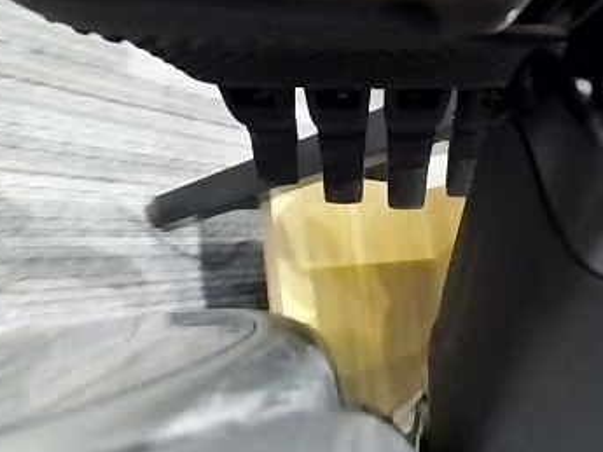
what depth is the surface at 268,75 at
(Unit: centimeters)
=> 8.6 centimeters
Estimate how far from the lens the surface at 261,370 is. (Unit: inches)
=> 4.8 inches
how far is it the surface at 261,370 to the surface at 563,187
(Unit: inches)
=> 3.3 inches
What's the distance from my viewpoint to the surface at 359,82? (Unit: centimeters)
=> 8.6 centimeters
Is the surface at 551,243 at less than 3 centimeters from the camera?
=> no
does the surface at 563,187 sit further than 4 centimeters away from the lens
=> yes
